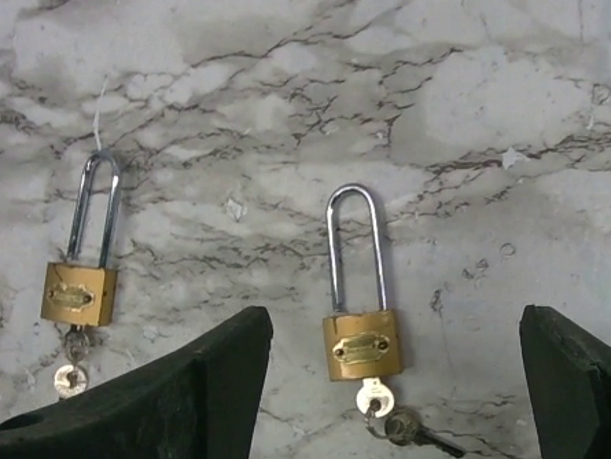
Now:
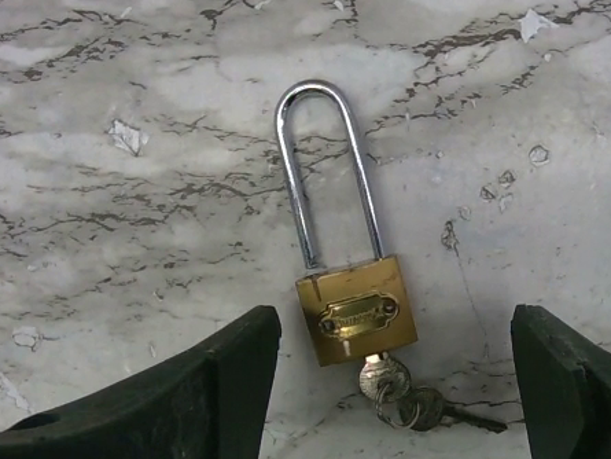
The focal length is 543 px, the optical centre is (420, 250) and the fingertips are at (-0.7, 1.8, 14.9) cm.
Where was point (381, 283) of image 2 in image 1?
[379, 327]
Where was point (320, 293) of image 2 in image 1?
[337, 329]
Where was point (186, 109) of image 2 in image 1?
[273, 194]
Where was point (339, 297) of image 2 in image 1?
[349, 333]
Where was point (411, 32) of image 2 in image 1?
[426, 156]
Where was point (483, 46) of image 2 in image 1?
[475, 169]
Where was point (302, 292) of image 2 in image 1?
[326, 326]
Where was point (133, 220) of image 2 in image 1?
[228, 264]
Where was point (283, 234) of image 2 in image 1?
[322, 285]
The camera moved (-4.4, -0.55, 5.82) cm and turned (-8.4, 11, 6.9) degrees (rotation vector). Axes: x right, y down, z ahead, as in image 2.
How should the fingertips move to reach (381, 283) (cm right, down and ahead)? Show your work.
Match in image 1: (379, 327)
Lens distortion: small
Corrected for the turn = (379, 327) rotated by (8.4, -11, -6.9) degrees = (277, 259)
Disparity in x = 277 - 381 = -104 px
Pixels from centre = 277 - 420 = -143 px
Depth = (focal length * move right - pixels from centre * move ahead) / disparity = (543 * (-4.4) - (-143) * 5.82) / (-104) = (-2389.2 - (-832.26)) / (-104) = -1556.94 / (-104) = 15.0 cm
Right of the camera = (x - centre x) * depth / focal length = (381 - 420) * 15.0 / 543 = -1.1 cm
Down from the camera = (y - centre y) * depth / focal length = (283 - 250) * 15.0 / 543 = 0.9 cm
From the fingertips = (right, down, depth) - fingertips = (-1.1, 0.9, 15.0) - (-0.7, 1.8, 14.9) = (-0.4, -0.9, 0.1) cm
Between the fingers? maybe
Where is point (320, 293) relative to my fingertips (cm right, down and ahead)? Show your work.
Match in image 1: (337, 329)
Lens distortion: small
Corrected for the turn = (337, 329) rotated by (8.4, -11, -6.9) degrees = (233, 267)
Disparity in x = 233 - 320 = -87 px
Pixels from centre = 233 - 420 = -187 px
Depth = (focal length * move right - pixels from centre * move ahead) / disparity = (543 * (-4.4) - (-187) * 5.82) / (-87) = (-2389.2 - (-1088.34)) / (-87) = -1300.86 / (-87) = 15.0 cm
Right of the camera = (x - centre x) * depth / focal length = (320 - 420) * 15.0 / 543 = -2.8 cm
Down from the camera = (y - centre y) * depth / focal length = (293 - 250) * 15.0 / 543 = 1.2 cm
From the fingertips = (right, down, depth) - fingertips = (-2.8, 1.2, 15.0) - (-0.7, 1.8, 14.9) = (-2.1, -0.6, 0.1) cm
Between the fingers? maybe
